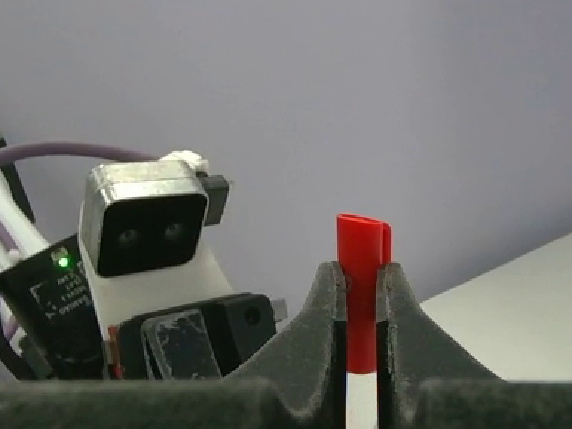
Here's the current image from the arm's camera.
distance camera the spot at pixel x=398, y=352
Tell me briefly.
Depth: 8.7 centimeters.

Looking at this photo, is the spot at pixel x=128, y=190 or the spot at pixel x=358, y=278 farther from where the picture was taken? Tell me briefly.
Farther: the spot at pixel x=128, y=190

Say whether the spot at pixel x=321, y=17 is located less than 200 centimeters from the camera that shot this. Answer yes or no.
Yes.

